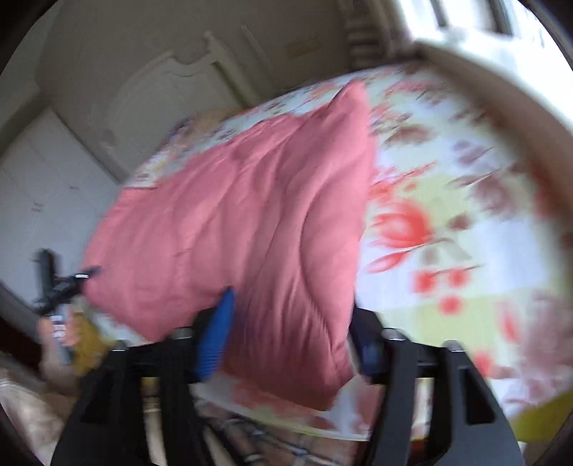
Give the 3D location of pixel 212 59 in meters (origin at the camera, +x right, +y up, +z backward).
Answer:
(-0.454, 1.101, -0.988)

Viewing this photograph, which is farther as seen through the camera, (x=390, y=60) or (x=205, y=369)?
(x=390, y=60)

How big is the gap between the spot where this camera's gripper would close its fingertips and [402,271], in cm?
9.0

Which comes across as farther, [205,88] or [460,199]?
[205,88]

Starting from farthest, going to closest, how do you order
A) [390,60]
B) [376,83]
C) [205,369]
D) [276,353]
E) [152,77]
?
[152,77] > [390,60] > [376,83] > [276,353] > [205,369]

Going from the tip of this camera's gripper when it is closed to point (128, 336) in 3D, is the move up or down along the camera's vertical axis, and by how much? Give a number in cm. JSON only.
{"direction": "down", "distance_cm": 11.6}

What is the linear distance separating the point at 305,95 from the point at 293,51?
2.744 ft

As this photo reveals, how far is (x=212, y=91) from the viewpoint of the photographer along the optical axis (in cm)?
118.7

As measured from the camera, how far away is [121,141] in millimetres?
1578

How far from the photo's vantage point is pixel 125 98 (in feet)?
3.897

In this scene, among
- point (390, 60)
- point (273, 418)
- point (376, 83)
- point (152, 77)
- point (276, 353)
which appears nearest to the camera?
point (276, 353)

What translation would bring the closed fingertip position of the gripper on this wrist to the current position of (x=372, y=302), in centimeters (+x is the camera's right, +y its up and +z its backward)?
(6.3, -1.2, -1.9)

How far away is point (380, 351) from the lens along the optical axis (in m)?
0.067

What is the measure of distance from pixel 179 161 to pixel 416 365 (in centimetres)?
78.1

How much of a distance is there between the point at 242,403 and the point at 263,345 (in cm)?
9.8

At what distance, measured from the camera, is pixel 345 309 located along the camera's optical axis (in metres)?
0.082

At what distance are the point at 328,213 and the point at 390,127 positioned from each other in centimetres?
24.9

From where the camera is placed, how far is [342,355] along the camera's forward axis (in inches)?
3.01

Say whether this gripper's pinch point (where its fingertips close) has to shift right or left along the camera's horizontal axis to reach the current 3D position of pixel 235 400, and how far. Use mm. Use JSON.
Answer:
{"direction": "left", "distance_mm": 43}

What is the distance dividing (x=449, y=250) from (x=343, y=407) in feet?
0.454

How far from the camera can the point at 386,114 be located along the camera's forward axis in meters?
0.285

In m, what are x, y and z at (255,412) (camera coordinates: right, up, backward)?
(-0.023, -0.138, -0.131)

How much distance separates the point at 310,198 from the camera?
0.112 metres

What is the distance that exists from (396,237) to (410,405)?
0.487 feet

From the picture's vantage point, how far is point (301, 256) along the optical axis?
3.85 inches

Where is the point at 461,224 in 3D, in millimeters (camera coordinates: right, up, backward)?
(147, 10, -141)

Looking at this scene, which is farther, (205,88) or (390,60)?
(205,88)
